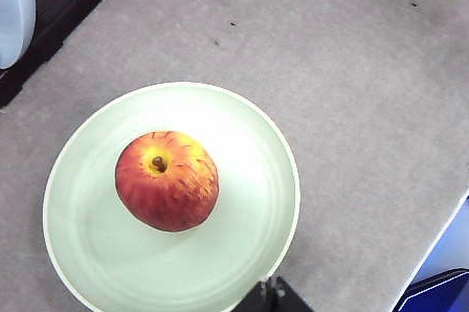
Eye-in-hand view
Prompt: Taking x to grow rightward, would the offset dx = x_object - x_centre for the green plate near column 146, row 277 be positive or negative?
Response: negative

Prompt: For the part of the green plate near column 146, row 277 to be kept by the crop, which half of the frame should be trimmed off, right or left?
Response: right

